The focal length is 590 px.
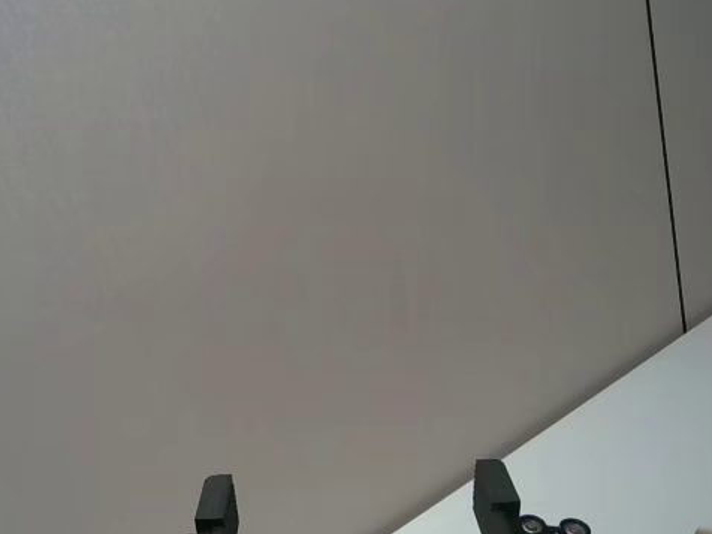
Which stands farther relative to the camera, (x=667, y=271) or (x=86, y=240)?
(x=667, y=271)

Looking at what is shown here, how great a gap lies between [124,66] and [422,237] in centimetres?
20.5

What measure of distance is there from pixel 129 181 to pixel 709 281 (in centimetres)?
54.5

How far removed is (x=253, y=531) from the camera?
0.34 m

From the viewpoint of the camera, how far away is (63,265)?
277 mm

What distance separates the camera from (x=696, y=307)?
22.70 inches

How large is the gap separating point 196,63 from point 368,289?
165 mm

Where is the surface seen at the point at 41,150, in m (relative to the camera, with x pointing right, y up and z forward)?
(-0.146, 0.054, 0.267)

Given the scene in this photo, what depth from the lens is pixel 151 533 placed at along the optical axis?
31.0cm

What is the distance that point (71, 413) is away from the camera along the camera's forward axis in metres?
0.28

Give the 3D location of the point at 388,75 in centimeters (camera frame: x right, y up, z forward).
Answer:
(1.9, 11.7, 36.7)

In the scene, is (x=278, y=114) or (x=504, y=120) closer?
(x=278, y=114)

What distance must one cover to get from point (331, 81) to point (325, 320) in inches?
5.55

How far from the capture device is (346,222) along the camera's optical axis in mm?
360

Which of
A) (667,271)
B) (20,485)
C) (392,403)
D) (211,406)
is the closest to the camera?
(20,485)

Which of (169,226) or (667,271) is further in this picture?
(667,271)

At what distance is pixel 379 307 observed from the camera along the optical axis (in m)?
0.38

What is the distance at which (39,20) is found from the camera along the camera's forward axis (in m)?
0.26

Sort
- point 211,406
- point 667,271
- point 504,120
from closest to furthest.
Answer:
point 211,406
point 504,120
point 667,271

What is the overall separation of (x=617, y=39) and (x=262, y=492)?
42.8cm

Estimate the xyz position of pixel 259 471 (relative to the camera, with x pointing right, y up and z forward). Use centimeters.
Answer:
(-5.7, -12.1, 34.2)

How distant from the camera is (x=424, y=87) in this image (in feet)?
1.25

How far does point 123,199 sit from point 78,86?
56 millimetres
